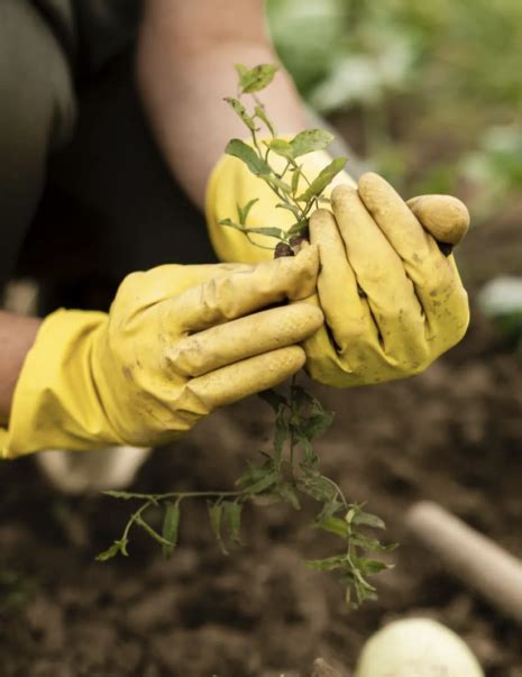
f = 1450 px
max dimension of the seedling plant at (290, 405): 31 centimetres
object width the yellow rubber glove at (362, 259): 11 centimetres
